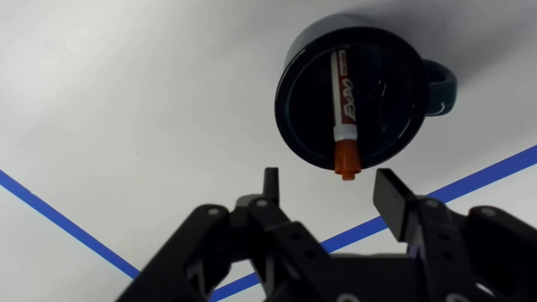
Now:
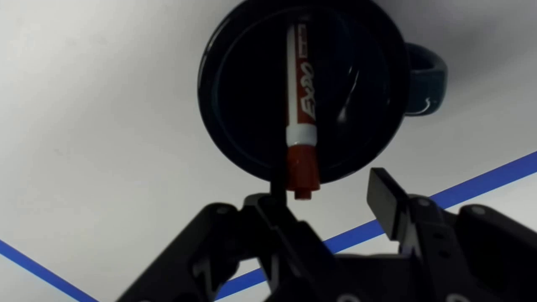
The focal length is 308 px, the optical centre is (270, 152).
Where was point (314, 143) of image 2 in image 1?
[355, 138]
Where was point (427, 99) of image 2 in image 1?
[442, 103]
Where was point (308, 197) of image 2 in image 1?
[353, 178]
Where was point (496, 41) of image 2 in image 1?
[498, 56]
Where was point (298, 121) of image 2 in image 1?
[342, 122]
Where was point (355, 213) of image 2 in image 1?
hidden
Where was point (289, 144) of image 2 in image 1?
[336, 139]
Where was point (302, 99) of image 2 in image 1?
[344, 105]
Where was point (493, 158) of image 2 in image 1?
[497, 153]
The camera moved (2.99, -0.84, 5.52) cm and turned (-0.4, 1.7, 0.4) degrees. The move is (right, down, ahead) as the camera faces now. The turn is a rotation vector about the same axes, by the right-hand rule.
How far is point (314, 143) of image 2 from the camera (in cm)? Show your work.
In image 1: (355, 138)
Lens distortion: small
Without the rotation = (355, 138) rotated by (0.4, -1.7, -0.4) degrees = (345, 135)
Shift in x = 345 - 314 = 31 px
Pixels from centre = 345 - 270 = 75 px
Depth = (focal length * move right - pixels from centre * move ahead) / shift = (308 * 2.99 - 75 * 5.52) / 31 = (920.92 - 414) / 31 = 506.92 / 31 = 16.4 cm
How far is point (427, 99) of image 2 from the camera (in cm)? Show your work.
In image 1: (442, 103)
Lens distortion: small
Without the rotation = (442, 103) rotated by (0.4, -1.7, -0.4) degrees = (430, 100)
Shift in x = 430 - 427 = 3 px, too small to triangulate
Depth ~ 16.5 cm
